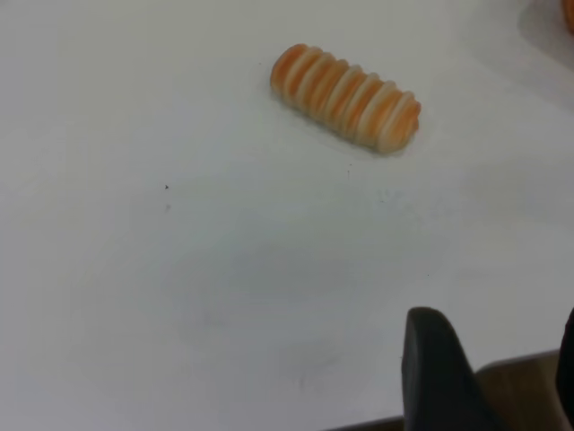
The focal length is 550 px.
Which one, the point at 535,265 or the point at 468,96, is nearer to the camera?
the point at 535,265

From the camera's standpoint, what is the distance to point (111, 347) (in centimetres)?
44.6

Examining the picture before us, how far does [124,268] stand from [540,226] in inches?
14.03

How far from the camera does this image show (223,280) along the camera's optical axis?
46.5 centimetres

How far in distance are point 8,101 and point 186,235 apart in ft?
0.824

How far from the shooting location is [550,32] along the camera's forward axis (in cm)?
56.0

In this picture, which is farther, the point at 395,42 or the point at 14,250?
the point at 395,42

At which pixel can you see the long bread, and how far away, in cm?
(345, 98), 48.7 cm

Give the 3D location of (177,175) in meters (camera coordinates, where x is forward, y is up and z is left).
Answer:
(0.515, 0.044, 0.109)

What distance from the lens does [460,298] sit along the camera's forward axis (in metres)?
0.445

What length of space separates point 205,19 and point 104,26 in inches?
4.37

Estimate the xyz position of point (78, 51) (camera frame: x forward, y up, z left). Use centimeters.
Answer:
(59.0, 18.1, 22.8)

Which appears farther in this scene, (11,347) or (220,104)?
(220,104)

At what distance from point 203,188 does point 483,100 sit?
0.917 ft

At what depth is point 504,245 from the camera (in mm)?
463

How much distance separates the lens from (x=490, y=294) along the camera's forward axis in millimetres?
445

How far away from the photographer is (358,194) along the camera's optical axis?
1.617 ft

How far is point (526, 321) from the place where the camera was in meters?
0.434
